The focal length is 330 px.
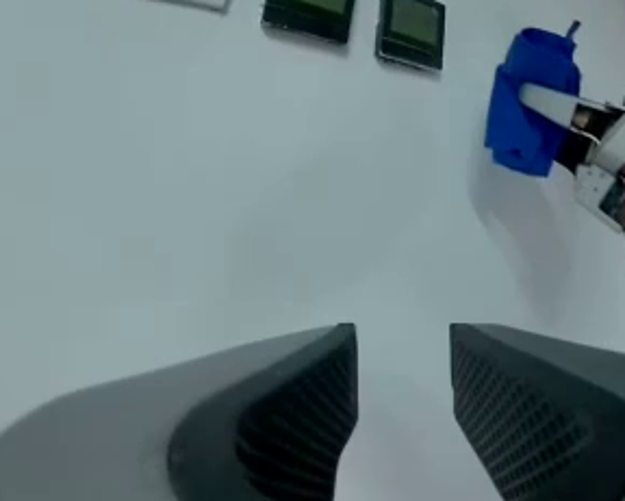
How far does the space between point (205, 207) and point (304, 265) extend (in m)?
0.11

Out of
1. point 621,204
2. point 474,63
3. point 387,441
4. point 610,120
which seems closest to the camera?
point 610,120

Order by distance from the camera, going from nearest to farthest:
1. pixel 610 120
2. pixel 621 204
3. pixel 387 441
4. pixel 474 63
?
pixel 610 120 → pixel 621 204 → pixel 474 63 → pixel 387 441

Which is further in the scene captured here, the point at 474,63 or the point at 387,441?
the point at 387,441

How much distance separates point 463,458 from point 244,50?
0.66 metres

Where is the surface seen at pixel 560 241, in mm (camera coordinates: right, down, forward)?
(415, 5, 459)

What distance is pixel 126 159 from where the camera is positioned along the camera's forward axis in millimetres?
264

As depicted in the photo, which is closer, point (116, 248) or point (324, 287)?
point (116, 248)

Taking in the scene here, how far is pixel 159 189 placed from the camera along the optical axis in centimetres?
27.8

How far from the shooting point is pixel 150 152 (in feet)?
0.88

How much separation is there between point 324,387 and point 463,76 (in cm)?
38.7

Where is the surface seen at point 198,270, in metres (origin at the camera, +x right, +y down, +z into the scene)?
(-0.102, 0.019, 0.305)

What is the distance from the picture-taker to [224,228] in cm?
30.2

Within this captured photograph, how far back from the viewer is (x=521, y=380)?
6.5 centimetres

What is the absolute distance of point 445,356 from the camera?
419 millimetres

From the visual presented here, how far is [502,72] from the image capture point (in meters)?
0.28

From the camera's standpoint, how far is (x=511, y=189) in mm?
395

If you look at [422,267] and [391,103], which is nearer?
[391,103]

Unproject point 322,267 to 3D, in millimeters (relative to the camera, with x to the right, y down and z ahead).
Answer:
(9, 18, 338)

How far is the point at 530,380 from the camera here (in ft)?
0.21

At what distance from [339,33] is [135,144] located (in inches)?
8.33

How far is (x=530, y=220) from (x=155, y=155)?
19.14 inches

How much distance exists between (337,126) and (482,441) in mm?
284
